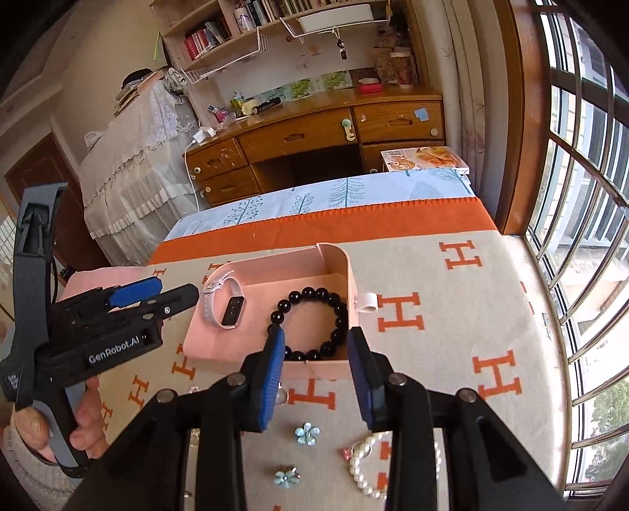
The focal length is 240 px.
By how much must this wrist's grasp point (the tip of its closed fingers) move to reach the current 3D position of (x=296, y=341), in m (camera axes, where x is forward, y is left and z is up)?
(0.111, 0.021, -0.037)

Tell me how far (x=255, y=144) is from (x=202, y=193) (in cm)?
44.4

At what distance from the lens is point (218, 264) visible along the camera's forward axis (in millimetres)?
373

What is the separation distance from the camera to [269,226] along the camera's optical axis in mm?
397

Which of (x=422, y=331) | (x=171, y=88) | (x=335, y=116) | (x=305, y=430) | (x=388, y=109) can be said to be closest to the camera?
(x=305, y=430)

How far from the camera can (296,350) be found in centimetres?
22.9

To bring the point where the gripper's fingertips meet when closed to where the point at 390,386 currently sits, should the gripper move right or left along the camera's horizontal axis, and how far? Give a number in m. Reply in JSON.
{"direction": "right", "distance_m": 0.025}

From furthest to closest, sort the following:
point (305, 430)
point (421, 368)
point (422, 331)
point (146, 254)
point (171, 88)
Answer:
point (146, 254) → point (171, 88) → point (422, 331) → point (421, 368) → point (305, 430)

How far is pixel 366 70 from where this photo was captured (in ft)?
3.069

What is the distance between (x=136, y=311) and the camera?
11.7 centimetres

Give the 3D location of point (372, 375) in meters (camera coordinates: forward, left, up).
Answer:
(0.078, -0.020, -0.037)

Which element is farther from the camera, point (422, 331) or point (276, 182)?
point (276, 182)

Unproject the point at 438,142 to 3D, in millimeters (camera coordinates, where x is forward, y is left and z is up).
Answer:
(733, -468, 488)

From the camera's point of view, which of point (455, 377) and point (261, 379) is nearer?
point (261, 379)

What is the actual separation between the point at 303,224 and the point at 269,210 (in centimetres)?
10.6

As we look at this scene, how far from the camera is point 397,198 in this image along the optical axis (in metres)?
0.356

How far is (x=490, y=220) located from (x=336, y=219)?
0.763ft

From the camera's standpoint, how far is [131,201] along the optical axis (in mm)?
1143

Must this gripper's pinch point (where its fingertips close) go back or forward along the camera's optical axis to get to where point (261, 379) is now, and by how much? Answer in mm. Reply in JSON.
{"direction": "back", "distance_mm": 50}

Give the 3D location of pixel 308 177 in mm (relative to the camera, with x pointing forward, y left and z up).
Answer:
(1201, 39, 494)

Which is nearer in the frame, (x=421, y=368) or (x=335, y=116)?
(x=421, y=368)

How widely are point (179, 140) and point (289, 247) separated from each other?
1210 mm

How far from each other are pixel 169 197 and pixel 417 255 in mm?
1268

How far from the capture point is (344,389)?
19.7cm

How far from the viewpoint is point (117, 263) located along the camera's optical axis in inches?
66.91

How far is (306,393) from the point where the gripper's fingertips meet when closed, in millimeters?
108

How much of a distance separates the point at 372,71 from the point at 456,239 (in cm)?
123.4
